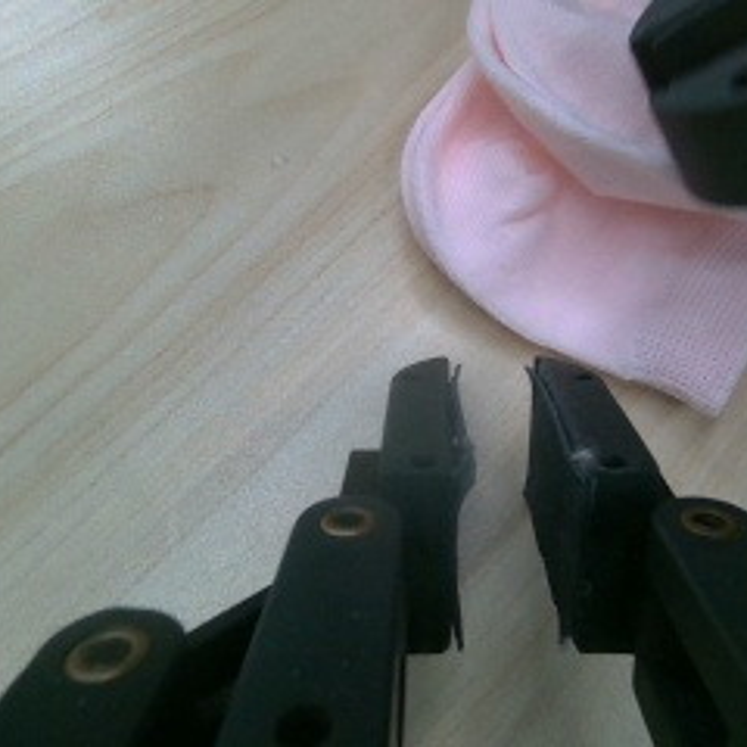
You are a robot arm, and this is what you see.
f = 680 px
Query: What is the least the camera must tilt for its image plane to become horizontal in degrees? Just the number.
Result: 23
